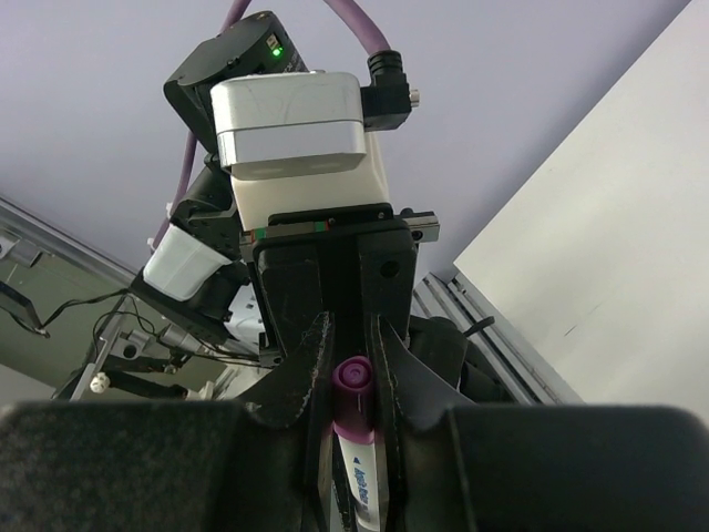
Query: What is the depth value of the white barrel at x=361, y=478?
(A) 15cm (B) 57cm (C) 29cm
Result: A
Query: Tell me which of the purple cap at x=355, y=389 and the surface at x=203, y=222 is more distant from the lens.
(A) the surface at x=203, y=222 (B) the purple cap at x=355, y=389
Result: A
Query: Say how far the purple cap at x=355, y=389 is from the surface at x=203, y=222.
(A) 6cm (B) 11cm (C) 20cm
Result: C
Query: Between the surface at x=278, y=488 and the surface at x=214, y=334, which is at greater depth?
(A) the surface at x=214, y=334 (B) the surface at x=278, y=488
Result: A
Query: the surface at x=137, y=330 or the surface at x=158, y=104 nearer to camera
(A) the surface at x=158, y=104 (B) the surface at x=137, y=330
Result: A
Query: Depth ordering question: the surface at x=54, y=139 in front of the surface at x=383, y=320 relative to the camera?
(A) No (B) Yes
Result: A
